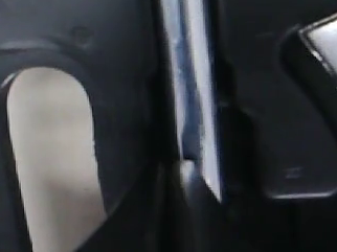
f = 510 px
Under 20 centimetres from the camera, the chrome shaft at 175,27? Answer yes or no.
Yes.
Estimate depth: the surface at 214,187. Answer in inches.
Looks like 5 inches.
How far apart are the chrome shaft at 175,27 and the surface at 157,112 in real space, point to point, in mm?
Estimated: 20 millimetres.
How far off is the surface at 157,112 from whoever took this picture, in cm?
Close to 12 centimetres.
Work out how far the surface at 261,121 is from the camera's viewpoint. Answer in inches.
Somewhere near 5 inches.
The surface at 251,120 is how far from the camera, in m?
I'd say 0.12 metres.
